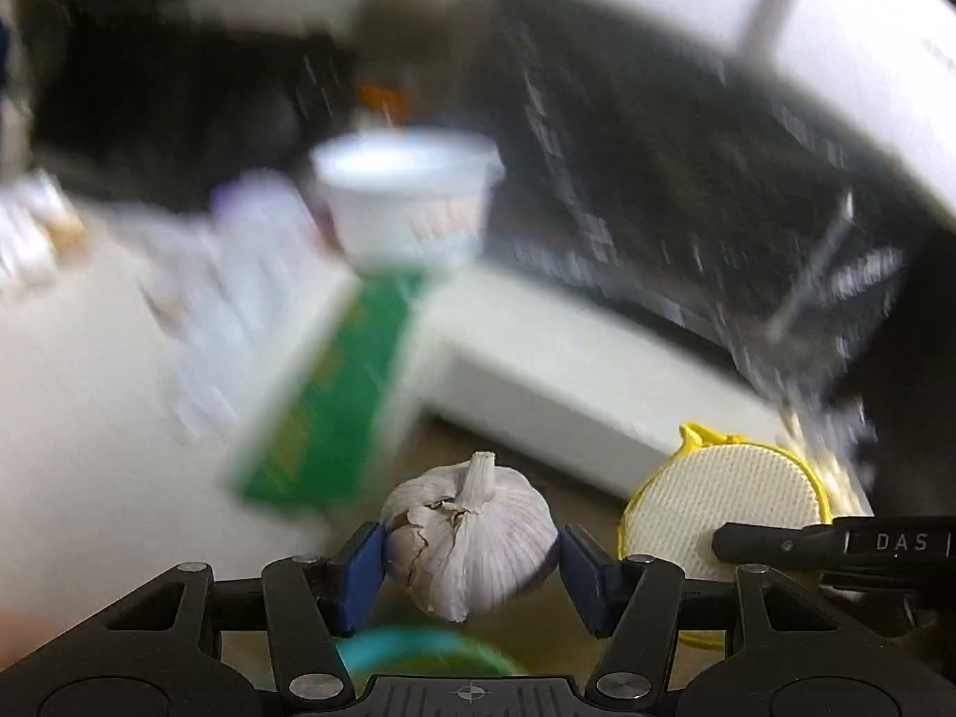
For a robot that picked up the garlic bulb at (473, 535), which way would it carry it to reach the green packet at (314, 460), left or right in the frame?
left

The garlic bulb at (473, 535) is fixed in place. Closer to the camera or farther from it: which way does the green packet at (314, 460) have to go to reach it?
closer

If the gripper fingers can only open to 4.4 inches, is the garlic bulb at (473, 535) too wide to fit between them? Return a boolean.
False

